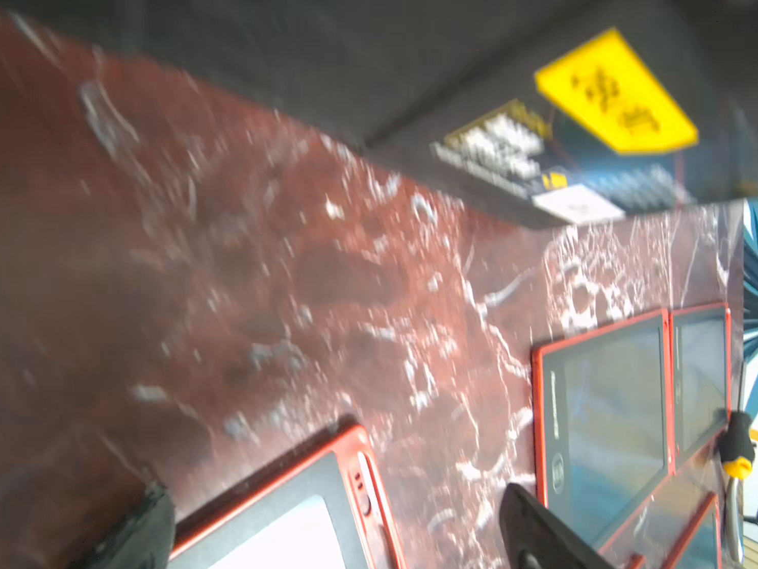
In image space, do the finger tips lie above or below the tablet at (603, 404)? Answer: below
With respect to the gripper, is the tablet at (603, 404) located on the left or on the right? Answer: right
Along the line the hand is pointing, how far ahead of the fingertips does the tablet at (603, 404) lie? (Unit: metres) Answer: approx. 0.123 metres
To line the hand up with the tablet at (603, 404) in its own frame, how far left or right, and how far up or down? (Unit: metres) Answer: right 0.189 metres, down 0.080 metres
